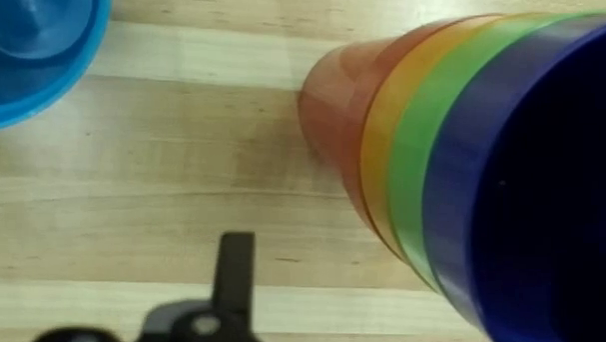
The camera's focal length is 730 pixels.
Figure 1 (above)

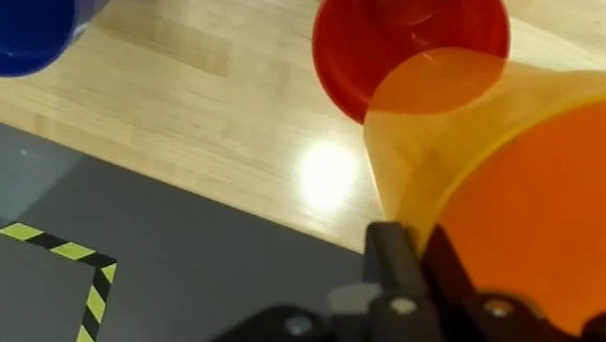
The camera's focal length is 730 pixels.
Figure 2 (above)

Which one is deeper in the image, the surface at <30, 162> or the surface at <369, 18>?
The surface at <30, 162>.

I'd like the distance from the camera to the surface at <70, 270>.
181.9cm.

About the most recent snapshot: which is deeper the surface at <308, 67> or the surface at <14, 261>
The surface at <14, 261>.

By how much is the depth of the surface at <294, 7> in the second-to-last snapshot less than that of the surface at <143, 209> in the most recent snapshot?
134.4cm.

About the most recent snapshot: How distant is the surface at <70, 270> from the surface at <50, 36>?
152.7cm.

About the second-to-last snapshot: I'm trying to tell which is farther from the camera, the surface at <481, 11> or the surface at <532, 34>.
The surface at <481, 11>.

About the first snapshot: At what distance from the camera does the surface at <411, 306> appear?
41.0cm.

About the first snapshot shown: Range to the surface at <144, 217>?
37.2cm.

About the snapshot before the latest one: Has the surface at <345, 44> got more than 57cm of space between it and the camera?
No.

